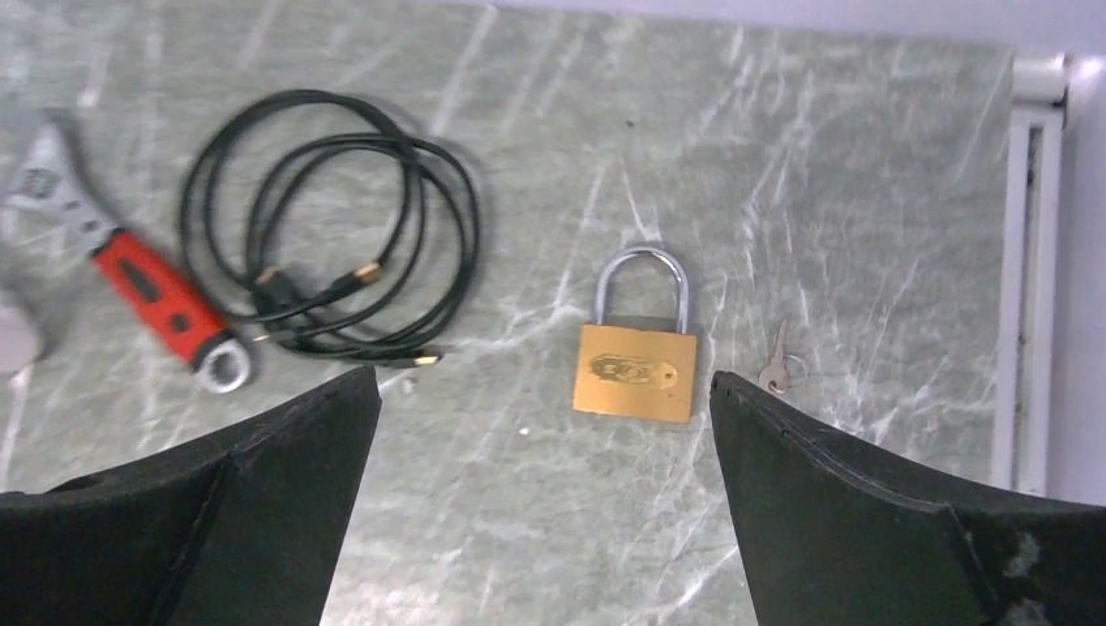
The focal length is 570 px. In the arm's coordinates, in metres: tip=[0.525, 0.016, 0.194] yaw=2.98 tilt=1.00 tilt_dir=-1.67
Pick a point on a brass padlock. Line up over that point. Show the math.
Brass padlock: pixel (635, 365)
Spot straight below the gripper: (588, 383)
Error right in the image ≈ 0.027 m
Error up in the image ≈ 0.009 m
Image right, in the arm's axes = (cos(yaw), sin(yaw)) = (cos(2.98), sin(2.98)) = (-0.987, 0.161)
Image up, in the arm's axes = (-sin(yaw), cos(yaw)) = (-0.161, -0.987)
Move = error right × image right + error up × image up = 0.027 × (-0.987, 0.161) + 0.009 × (-0.161, -0.987) = (-0.028, -0.005) m
Target = tip + move = (0.525, 0.016) + (-0.028, -0.005) = (0.497, 0.011) m
Distance to move = √((-0.028)² + (-0.005)²) = 0.028 m
Lined up already (within 0.02 m)? 0.028 ≥ 0.02, so no
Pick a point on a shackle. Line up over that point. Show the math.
Shackle: pixel (639, 251)
Spot straight below the gripper: (588, 383)
Error right in the image ≈ 0.031 m
Error up in the image ≈ 0.078 m
Image right, in the arm's axes = (cos(yaw), sin(yaw)) = (cos(2.98), sin(2.98)) = (-0.987, 0.161)
Image up, in the arm's axes = (-sin(yaw), cos(yaw)) = (-0.161, -0.987)
Move = error right × image right + error up × image up = 0.031 × (-0.987, 0.161) + 0.078 × (-0.161, -0.987) = (-0.043, -0.072) m
Target = tip + move = (0.525, 0.016) + (-0.043, -0.072) = (0.482, -0.056) m
Distance to move = √((-0.043)² + (-0.072)²) = 0.084 m
Lined up already (within 0.02 m)? 0.084 ≥ 0.02, so no
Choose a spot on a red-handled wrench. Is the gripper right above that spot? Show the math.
Red-handled wrench: pixel (47, 188)
Spot straight below the gripper: (588, 383)
Error right in the image ≈ -0.358 m
Error up in the image ≈ 0.129 m
Image right, in the arm's axes = (cos(yaw), sin(yaw)) = (cos(2.98), sin(2.98)) = (-0.987, 0.161)
Image up, in the arm's axes = (-sin(yaw), cos(yaw)) = (-0.161, -0.987)
Move = error right × image right + error up × image up = -0.358 × (-0.987, 0.161) + 0.129 × (-0.161, -0.987) = (0.333, -0.185) m
Target = tip + move = (0.525, 0.016) + (0.333, -0.185) = (0.858, -0.169) m
Distance to move = √(0.333² + (-0.185)²) = 0.381 m
Lined up (within 0.02 m)? 0.381 ≥ 0.02, so no
